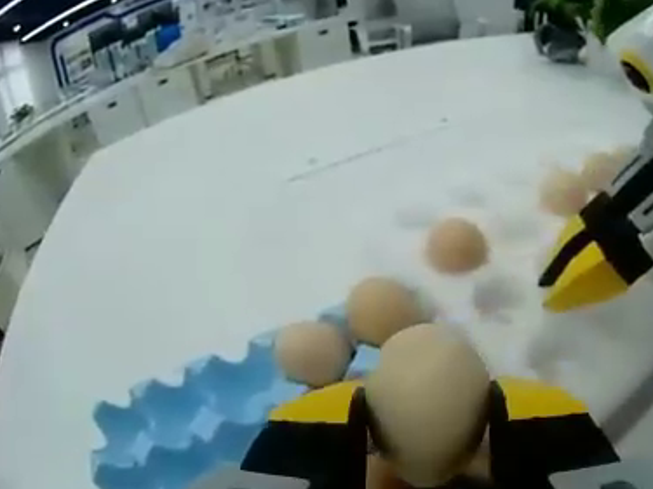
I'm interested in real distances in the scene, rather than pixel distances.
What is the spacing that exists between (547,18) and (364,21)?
217.2 centimetres

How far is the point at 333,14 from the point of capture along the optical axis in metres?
2.878

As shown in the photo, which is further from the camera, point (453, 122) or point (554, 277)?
point (453, 122)

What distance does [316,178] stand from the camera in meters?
0.436

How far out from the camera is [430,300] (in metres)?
0.212

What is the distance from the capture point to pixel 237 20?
2862mm

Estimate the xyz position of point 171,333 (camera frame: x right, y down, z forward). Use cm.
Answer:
(-13.5, 7.5, 28.9)

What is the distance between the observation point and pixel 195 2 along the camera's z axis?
151.84 inches

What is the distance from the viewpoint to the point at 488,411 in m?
0.092

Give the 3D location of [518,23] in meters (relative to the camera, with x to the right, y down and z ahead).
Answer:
(1.292, -1.593, 2.033)

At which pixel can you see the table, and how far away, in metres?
(251, 180), 0.474 metres

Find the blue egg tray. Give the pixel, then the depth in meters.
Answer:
[173, 425], 0.194 meters

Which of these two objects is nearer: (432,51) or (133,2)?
(432,51)

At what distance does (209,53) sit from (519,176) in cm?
269.4

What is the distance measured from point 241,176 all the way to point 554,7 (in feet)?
2.574

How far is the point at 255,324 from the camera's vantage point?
27.8 cm

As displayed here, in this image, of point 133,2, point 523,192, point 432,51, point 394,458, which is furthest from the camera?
point 133,2

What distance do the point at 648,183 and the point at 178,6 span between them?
5.341m

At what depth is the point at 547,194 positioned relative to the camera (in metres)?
0.247
